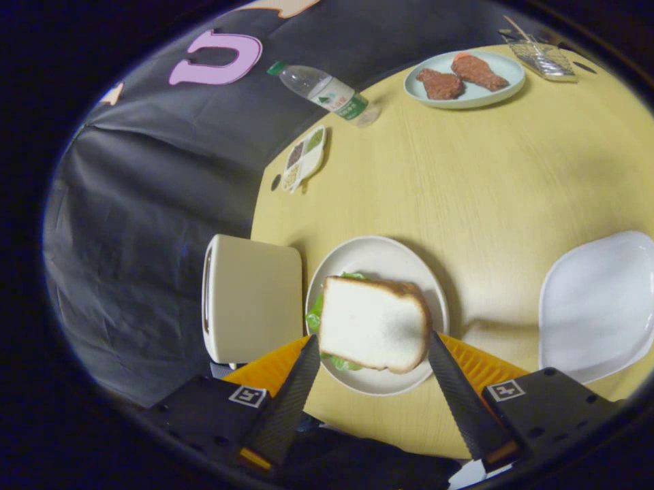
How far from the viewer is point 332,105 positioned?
1.034ft

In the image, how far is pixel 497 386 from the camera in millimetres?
50

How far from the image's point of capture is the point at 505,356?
12.7 cm

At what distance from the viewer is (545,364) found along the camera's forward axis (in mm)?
88

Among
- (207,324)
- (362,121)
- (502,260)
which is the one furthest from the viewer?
(362,121)

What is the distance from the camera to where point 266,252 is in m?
0.360

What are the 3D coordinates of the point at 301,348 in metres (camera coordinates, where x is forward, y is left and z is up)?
(0.127, 0.019, -0.073)

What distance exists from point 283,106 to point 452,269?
73.4 centimetres

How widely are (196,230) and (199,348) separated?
1.720 feet

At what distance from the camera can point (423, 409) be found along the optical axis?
169 mm

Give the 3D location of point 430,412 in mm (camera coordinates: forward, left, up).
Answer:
(160, -101, -218)

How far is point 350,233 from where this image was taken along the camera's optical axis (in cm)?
33.1

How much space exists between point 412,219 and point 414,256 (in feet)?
0.236

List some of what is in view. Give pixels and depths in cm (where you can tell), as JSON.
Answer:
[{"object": "round white plate", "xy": [377, 254], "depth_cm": 26.4}, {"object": "leafy greens", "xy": [313, 317], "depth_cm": 28.4}, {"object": "white tray", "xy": [603, 303]}, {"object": "pale plate", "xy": [473, 104], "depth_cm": 18.8}, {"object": "wire rack", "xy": [544, 58]}, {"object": "yellow wooden table", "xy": [493, 184], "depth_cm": 17.7}]

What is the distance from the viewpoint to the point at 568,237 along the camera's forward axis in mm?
106

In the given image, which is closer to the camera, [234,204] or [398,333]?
[398,333]

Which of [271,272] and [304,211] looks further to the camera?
[304,211]

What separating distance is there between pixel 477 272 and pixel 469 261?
0.015 metres
